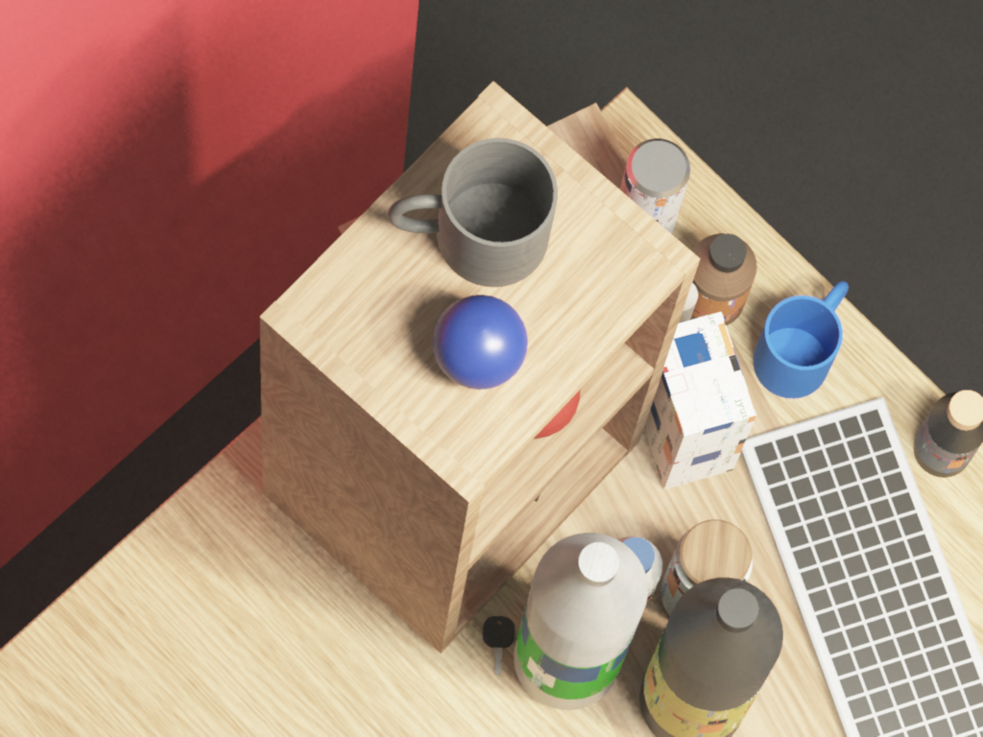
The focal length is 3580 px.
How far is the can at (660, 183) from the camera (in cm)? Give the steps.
Actual span ≈ 5.2 cm
Opposite edges: (624, 173), (685, 191)
Span in pixels = √((685 - 624)² + (191 - 173)²) = 64 px
Distance = focal length × actual span / span in pixels = 3580 × 5.2 / 64 = 290.9 cm
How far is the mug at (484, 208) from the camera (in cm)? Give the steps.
Actual span ≈ 10.5 cm
Opposite edges: (445, 260), (532, 147)
Span in pixels = √((532 - 445)² + (260 - 147)²) = 143 px
Distance = focal length × actual span / span in pixels = 3580 × 10.5 / 143 = 262.9 cm
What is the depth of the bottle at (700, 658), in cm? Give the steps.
Actual span ≈ 8.5 cm
Opposite edges: (661, 638), (760, 688)
Span in pixels = √((760 - 661)² + (688 - 638)²) = 111 px
Distance = focal length × actual span / span in pixels = 3580 × 8.5 / 111 = 274.1 cm
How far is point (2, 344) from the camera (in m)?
3.229
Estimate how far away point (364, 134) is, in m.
3.612
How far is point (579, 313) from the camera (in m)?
2.552
